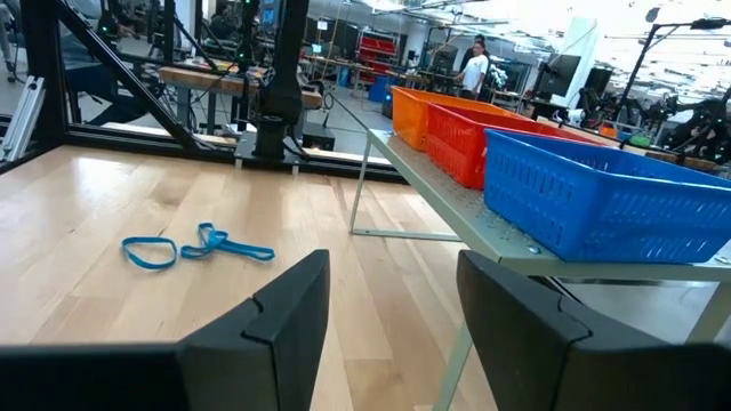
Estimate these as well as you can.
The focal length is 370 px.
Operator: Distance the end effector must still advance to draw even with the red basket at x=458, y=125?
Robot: ~23.9 cm
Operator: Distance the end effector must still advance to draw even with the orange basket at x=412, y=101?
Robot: ~34.1 cm
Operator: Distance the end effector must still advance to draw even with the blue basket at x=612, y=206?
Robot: ~9.0 cm
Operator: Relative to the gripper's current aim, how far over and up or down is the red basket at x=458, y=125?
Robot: right 7.4 cm and up 0.5 cm
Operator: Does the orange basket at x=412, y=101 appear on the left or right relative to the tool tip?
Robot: right
